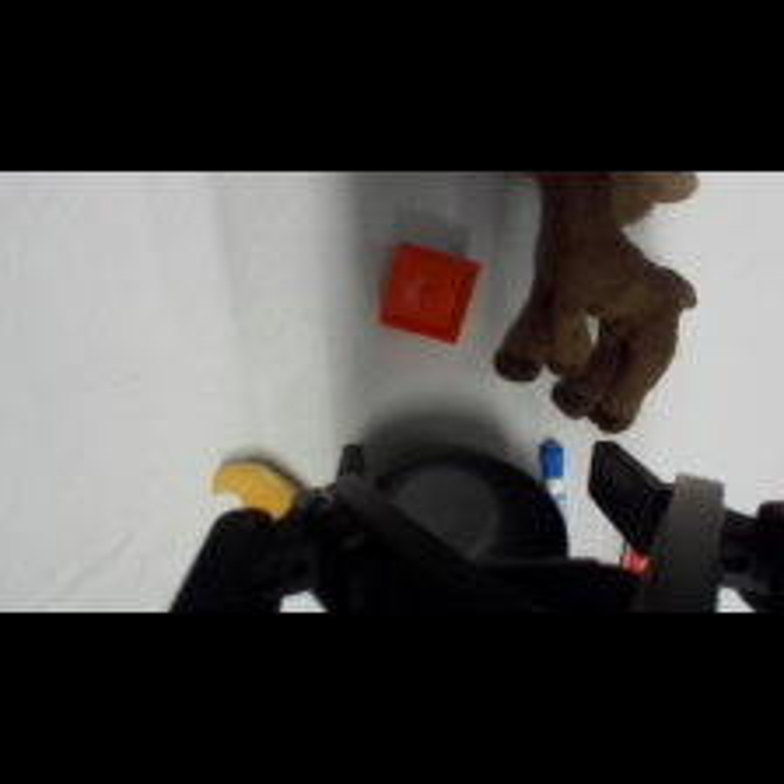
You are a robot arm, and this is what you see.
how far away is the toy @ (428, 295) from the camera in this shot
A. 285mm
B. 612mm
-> A.
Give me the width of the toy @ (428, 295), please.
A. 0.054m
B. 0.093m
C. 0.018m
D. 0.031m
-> A.
